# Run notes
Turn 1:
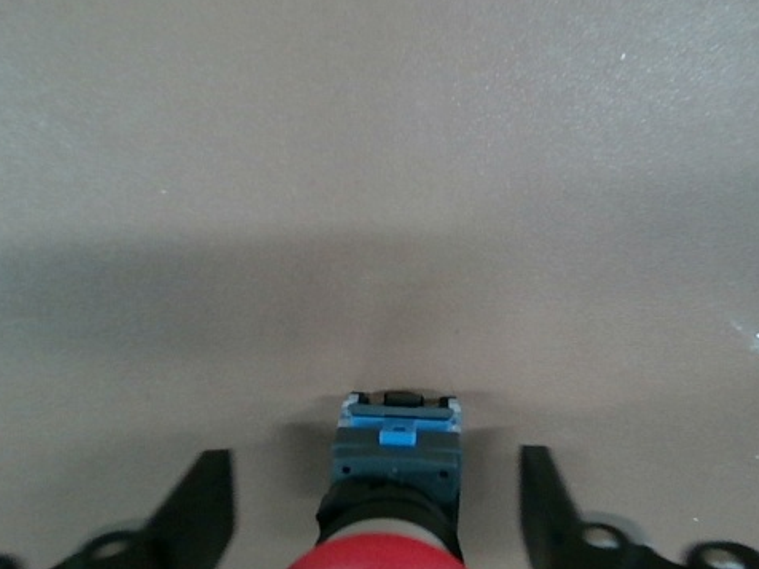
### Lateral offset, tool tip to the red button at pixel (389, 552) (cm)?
0.6 cm to the right

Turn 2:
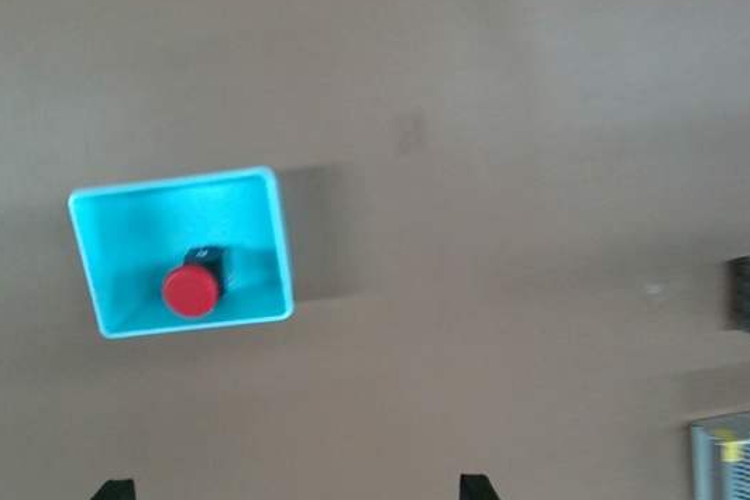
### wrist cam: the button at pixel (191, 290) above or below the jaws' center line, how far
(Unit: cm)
3.7 cm up

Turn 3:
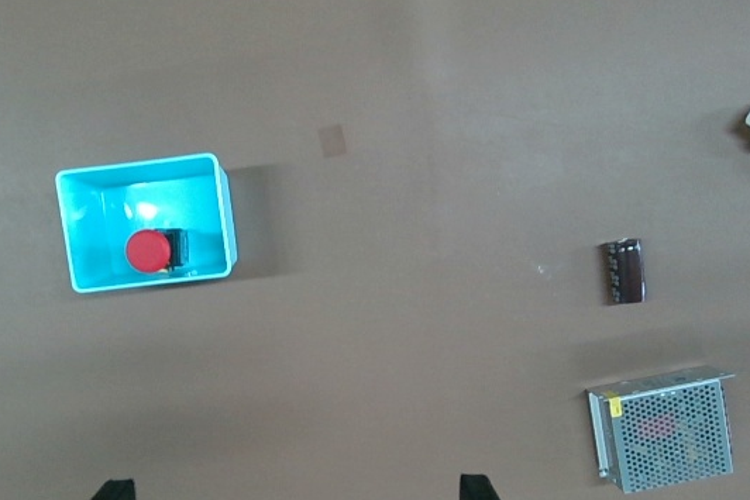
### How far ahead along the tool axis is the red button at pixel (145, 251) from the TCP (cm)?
31.7 cm

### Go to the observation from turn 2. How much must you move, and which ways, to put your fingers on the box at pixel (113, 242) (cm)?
16.3 cm to the left, 7.1 cm up, 26.6 cm forward

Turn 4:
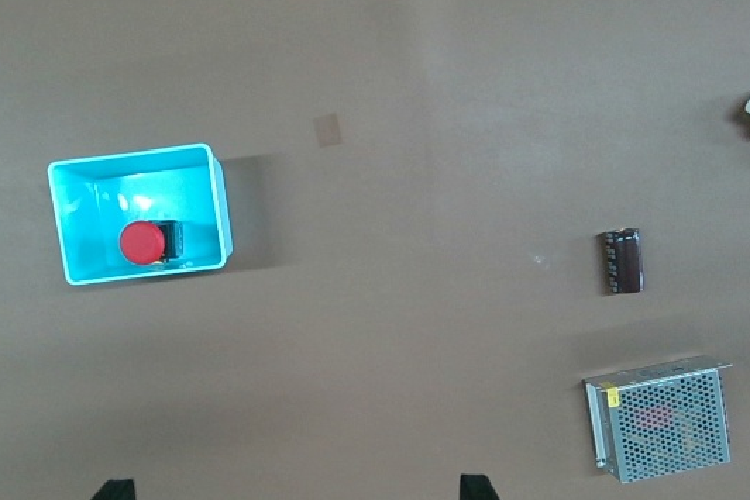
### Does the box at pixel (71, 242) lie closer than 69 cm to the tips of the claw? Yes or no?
yes

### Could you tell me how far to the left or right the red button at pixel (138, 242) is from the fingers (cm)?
16.0 cm to the left

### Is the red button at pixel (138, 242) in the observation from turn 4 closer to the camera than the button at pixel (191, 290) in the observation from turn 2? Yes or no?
no

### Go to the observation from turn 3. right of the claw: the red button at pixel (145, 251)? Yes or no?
no

